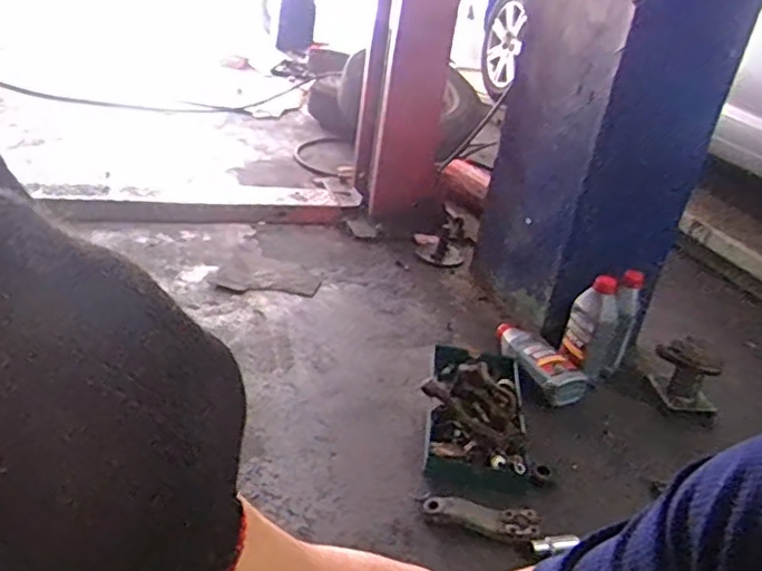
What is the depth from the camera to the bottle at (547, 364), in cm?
149.4
